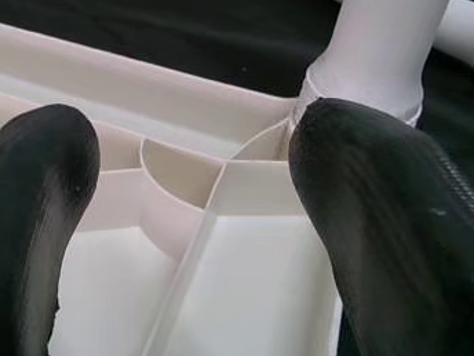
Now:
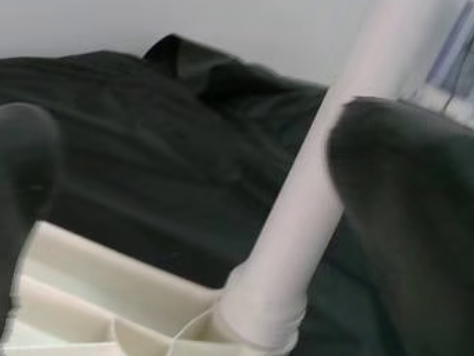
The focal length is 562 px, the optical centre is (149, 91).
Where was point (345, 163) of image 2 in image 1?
on the gripper
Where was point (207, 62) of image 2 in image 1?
out of view
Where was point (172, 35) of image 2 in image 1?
out of view
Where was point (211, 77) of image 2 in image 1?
out of view
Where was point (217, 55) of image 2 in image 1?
out of view
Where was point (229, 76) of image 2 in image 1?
out of view
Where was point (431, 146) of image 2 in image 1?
on the gripper
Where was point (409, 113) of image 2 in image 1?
on the gripper
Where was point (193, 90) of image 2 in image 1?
out of view
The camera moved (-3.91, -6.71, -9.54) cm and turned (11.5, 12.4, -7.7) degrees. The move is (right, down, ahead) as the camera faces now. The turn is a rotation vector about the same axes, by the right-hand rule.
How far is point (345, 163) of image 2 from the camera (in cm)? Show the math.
Match in image 1: it moves with the camera, so can't triangulate
Depth by eye ≈ 9.4 cm
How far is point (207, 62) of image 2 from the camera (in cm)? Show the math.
Match in image 1: out of view, so can't triangulate
Depth by eye ≈ 75.0 cm
